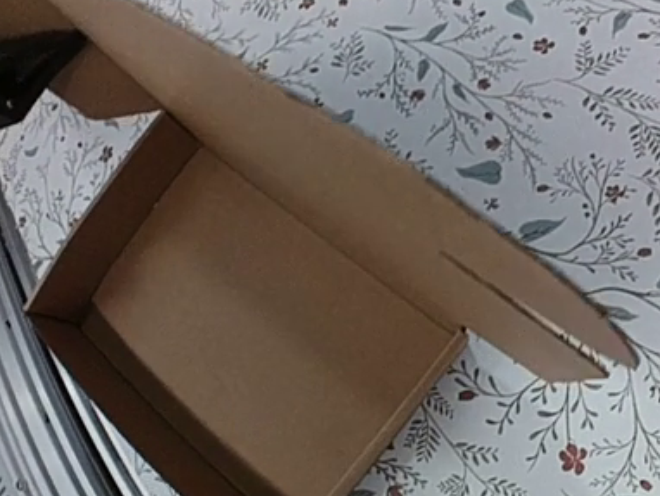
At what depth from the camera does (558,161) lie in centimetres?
39.5

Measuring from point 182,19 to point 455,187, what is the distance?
383 millimetres

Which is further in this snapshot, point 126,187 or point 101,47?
point 126,187

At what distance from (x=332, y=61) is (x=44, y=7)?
0.277 m

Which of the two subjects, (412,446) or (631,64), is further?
(631,64)

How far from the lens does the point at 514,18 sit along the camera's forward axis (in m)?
0.453

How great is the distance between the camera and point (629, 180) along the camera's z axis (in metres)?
0.370

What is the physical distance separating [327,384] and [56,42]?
0.275 metres

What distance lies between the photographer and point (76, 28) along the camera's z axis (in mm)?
296

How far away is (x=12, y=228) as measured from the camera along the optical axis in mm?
598

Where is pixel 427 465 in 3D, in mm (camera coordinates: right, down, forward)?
(60, 139, 356)

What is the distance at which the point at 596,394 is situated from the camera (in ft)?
1.087

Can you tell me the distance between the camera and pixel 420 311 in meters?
0.383

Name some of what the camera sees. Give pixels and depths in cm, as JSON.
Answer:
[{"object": "box", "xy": [261, 327], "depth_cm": 42.1}]

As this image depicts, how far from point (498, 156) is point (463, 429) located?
0.642 feet

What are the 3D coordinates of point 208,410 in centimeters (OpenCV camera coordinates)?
(-9.1, 11.8, 41.8)

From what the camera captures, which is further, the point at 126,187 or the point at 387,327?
the point at 126,187

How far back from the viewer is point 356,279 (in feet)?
1.339
